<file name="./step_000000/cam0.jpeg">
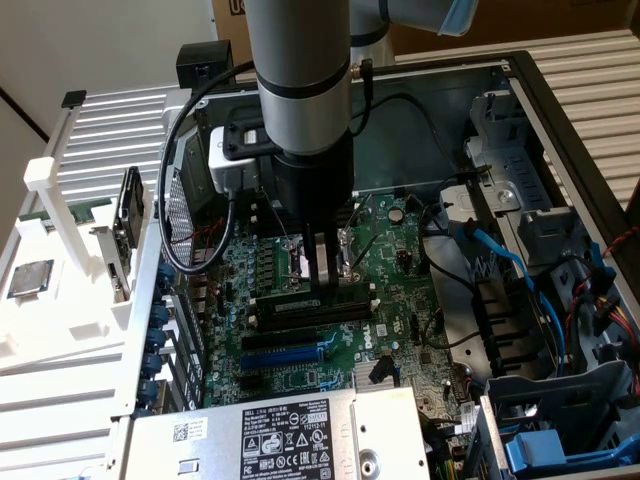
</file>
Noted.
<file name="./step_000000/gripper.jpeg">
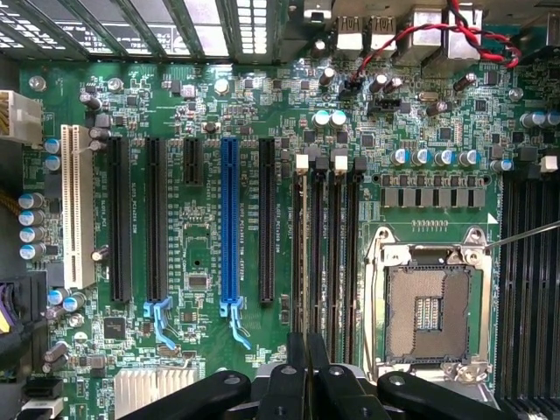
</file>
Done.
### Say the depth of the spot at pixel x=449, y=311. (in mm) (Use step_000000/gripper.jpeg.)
206mm.

